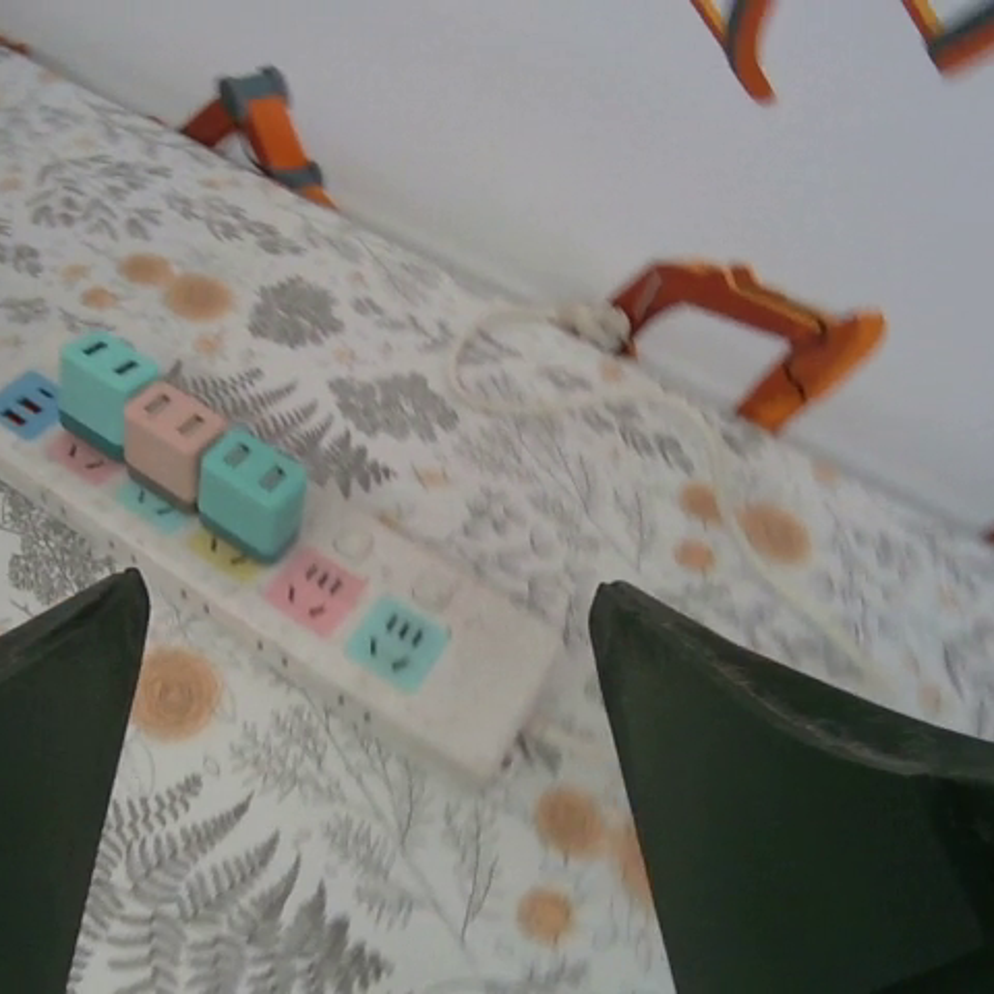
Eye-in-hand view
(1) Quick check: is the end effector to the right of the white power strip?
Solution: no
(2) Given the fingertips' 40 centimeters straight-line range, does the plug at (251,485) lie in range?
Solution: yes
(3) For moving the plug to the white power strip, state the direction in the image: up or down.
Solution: down
